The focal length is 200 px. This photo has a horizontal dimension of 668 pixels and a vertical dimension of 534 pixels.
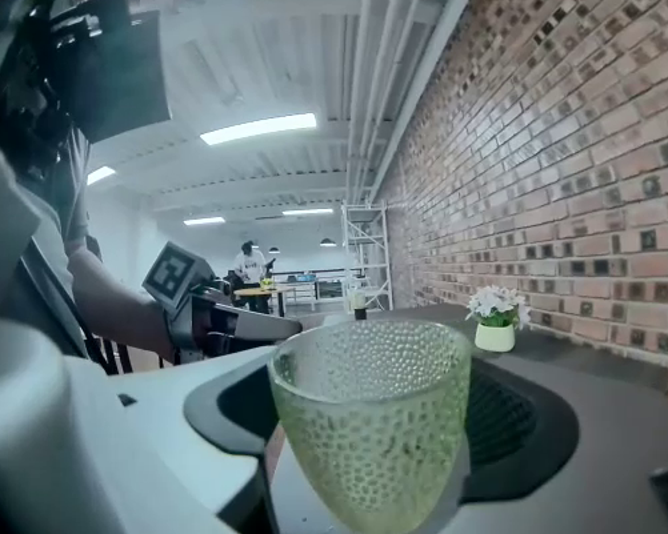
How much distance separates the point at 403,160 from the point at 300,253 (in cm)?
373.3

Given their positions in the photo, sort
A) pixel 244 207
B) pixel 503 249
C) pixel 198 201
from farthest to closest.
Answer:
1. pixel 244 207
2. pixel 198 201
3. pixel 503 249

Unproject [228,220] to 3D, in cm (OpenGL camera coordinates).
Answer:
(-280.8, 118.3, -510.6)

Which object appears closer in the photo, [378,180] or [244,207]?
[378,180]

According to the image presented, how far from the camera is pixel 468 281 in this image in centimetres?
94.3

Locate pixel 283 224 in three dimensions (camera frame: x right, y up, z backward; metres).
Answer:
(-1.311, 1.075, -5.127)

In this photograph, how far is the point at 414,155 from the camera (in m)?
1.522

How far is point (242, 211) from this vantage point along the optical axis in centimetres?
511.1

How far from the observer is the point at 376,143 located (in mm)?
2361

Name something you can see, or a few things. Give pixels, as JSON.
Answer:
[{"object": "cup", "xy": [367, 416]}]

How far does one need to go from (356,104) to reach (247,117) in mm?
1501

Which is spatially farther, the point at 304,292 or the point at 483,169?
the point at 304,292

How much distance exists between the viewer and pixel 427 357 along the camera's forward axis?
8.7cm

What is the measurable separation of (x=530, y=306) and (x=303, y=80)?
2.586 m

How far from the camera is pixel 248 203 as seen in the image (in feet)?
16.263

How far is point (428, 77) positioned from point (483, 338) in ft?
5.497

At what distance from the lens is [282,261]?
515.3 cm

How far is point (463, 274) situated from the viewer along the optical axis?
99.5 centimetres
